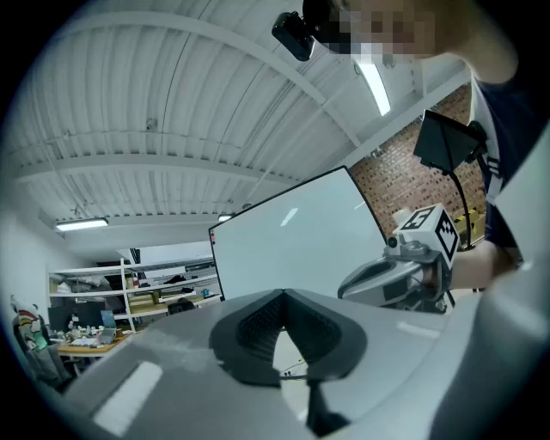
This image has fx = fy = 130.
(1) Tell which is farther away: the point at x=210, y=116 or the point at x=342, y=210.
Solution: point at x=210, y=116
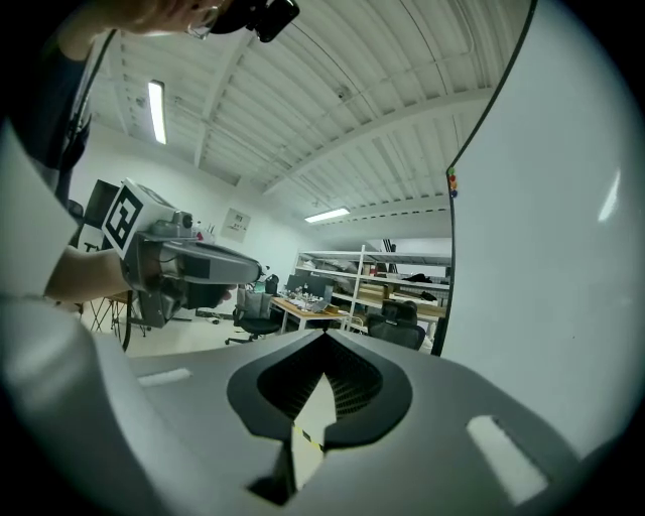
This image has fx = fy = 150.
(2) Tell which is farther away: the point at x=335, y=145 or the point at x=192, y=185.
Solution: point at x=192, y=185
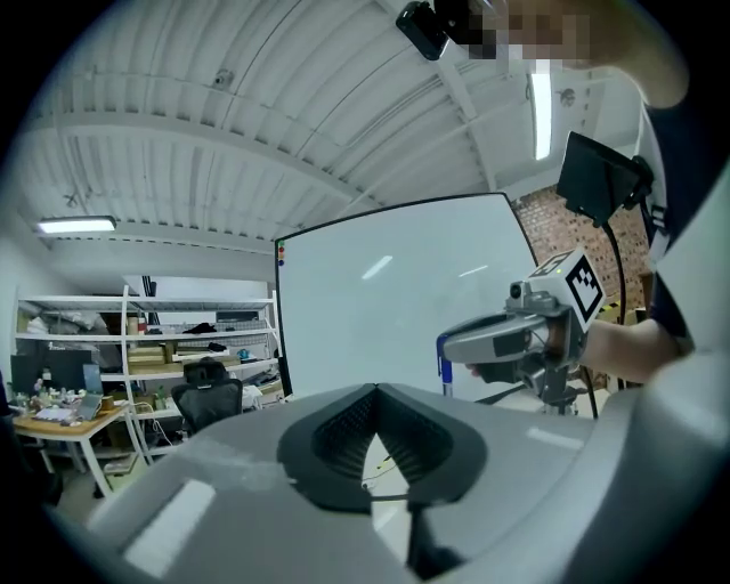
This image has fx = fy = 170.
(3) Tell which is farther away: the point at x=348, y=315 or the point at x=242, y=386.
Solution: point at x=242, y=386
